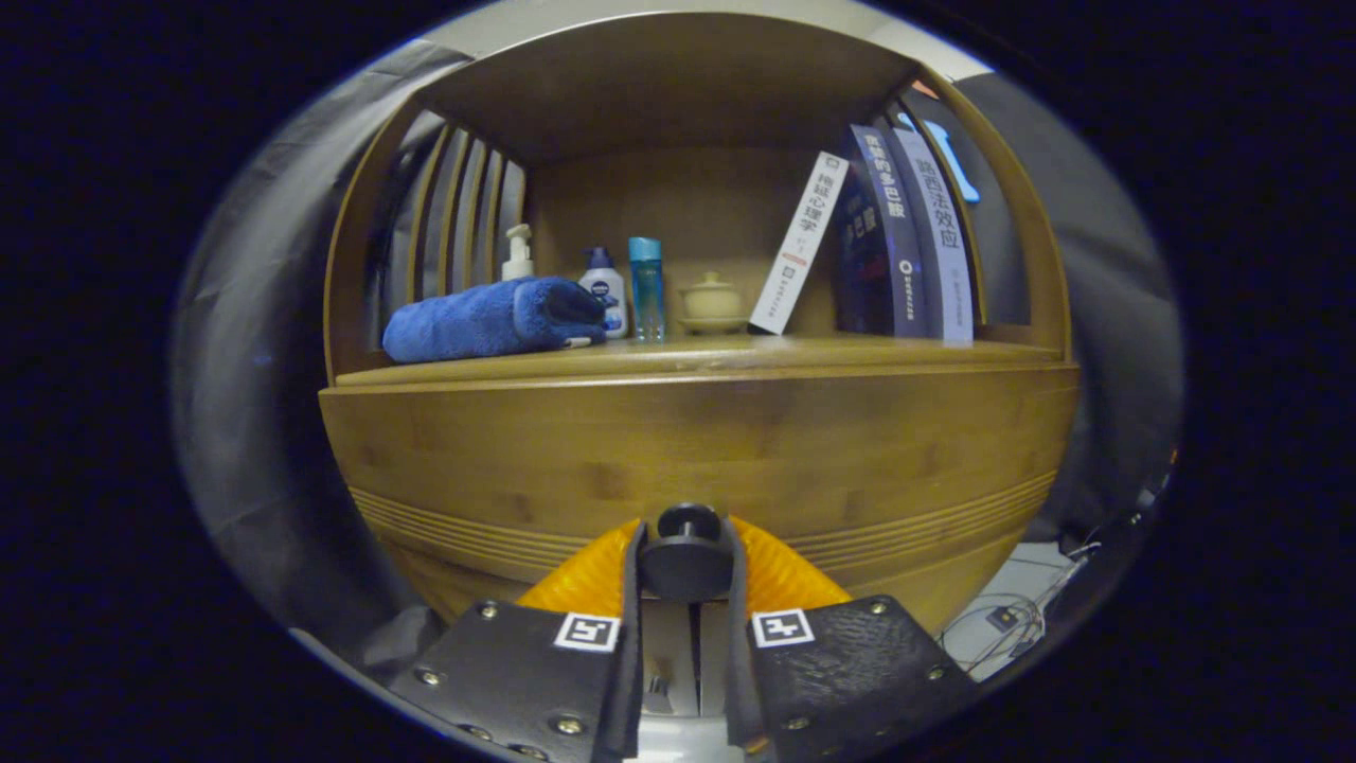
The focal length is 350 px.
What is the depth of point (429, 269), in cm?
25.8
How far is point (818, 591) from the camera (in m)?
0.083
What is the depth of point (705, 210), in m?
0.439
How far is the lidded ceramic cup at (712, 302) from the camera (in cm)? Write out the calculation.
Physical size ≈ 6.7 cm
Edges: (682, 302), (742, 302)
Size in pixels = 742 - 682 = 60 px
Depth = focal length · physical size / size in pixels = 350 · 6.7 / 60 = 39.1 cm
